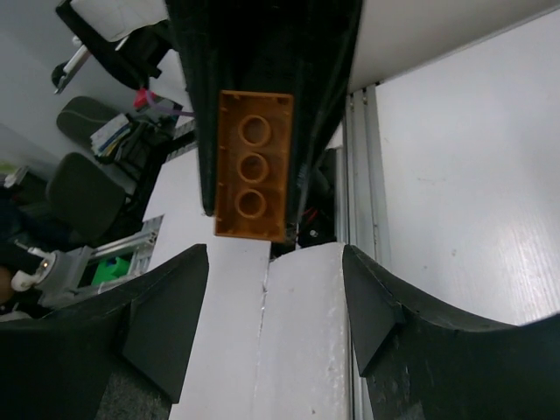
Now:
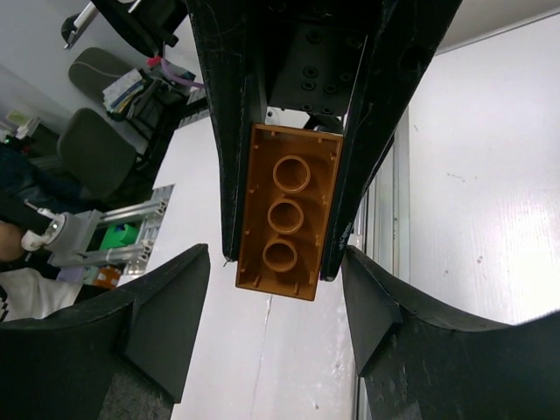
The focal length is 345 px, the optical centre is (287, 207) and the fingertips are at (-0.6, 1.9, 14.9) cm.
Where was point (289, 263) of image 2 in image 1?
[258, 209]
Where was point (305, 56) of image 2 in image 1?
[265, 51]
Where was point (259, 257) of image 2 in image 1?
[233, 207]
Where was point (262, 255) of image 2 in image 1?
[235, 204]
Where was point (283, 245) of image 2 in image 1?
[252, 193]
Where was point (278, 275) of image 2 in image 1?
[254, 224]
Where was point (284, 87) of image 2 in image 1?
[251, 78]
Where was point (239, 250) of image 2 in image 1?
[215, 200]
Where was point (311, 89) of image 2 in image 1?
[270, 76]
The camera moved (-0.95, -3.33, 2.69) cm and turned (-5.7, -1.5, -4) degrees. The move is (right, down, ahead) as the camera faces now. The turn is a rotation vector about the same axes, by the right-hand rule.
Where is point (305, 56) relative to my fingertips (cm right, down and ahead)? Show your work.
In image 1: (265, 51)
Lens distortion: small
With the camera's turn undone = (265, 51) rotated by (5.7, 1.5, 4) degrees = (286, 7)
Parallax in y = 7 - 56 = -49 px
Pixels from centre = 7 - 207 = -200 px
Depth = (focal length × move down - pixels from centre × move ahead) / parallax = (345 × (-3.33) - (-200) × 2.69) / (-49) = (-1148.85 - (-538)) / (-49) = -610.85 / (-49) = 12.5 cm
Right of the camera = (x - centre x) × depth / focal length = (305 - 287) × 12.5 / 345 = 0.7 cm
Down from the camera = (y - centre y) × depth / focal length = (56 - 207) × 12.5 / 345 = -5.5 cm
From the fingertips = (right, down, depth) - fingertips = (0.7, -5.5, 12.5) - (-0.6, 1.9, 14.9) = (1.3, -7.4, -2.4) cm
If I closed now, would that point be between the fingertips? no
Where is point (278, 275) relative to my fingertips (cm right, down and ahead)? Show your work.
In image 1: (254, 224)
Lens distortion: small
With the camera's turn undone = (254, 224) rotated by (5.7, 1.5, 4) degrees = (263, 188)
Parallax in y = 188 - 275 = -87 px
Pixels from centre = 188 - 207 = -19 px
Depth = (focal length × move down - pixels from centre × move ahead) / parallax = (345 × (-3.33) - (-19) × 2.69) / (-87) = (-1148.85 - (-51.11)) / (-87) = -1097.74 / (-87) = 12.6 cm
Right of the camera = (x - centre x) × depth / focal length = (278 - 287) × 12.6 / 345 = -0.3 cm
Down from the camera = (y - centre y) × depth / focal length = (275 - 207) × 12.6 / 345 = 2.5 cm
From the fingertips = (right, down, depth) - fingertips = (-0.3, 2.5, 12.6) - (-0.6, 1.9, 14.9) = (0.3, 0.6, -2.3) cm
If I closed now, would that point be between the fingertips? maybe
